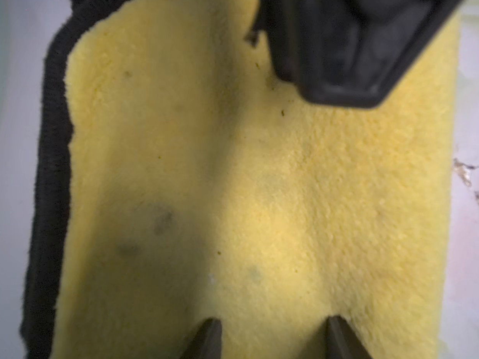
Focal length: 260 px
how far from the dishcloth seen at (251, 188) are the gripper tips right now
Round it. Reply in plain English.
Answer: Straight-line range from the fingertips to the dishcloth seen at (251, 188): 4 centimetres.
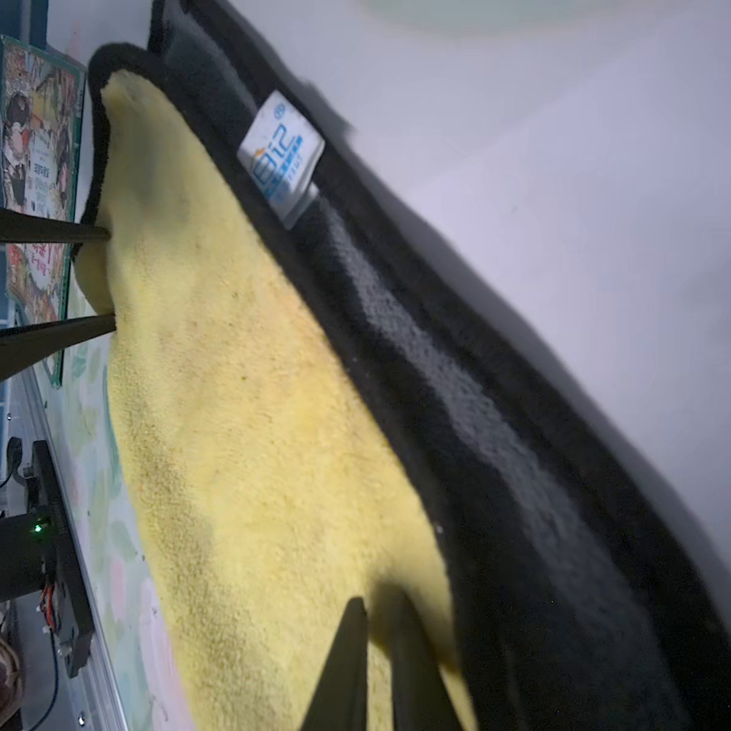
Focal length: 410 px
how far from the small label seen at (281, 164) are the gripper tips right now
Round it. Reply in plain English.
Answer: Straight-line range from the fingertips to the small label seen at (281, 164): 11 centimetres.
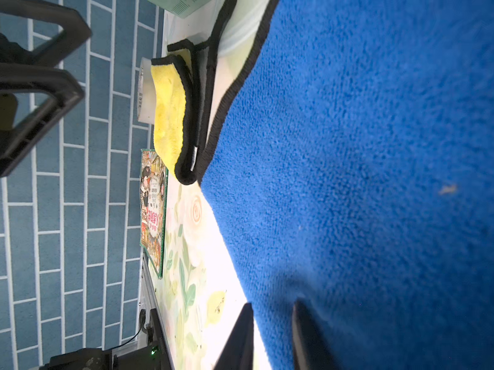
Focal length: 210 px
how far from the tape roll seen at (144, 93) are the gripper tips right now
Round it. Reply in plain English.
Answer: Straight-line range from the fingertips to the tape roll seen at (144, 93): 36 centimetres.
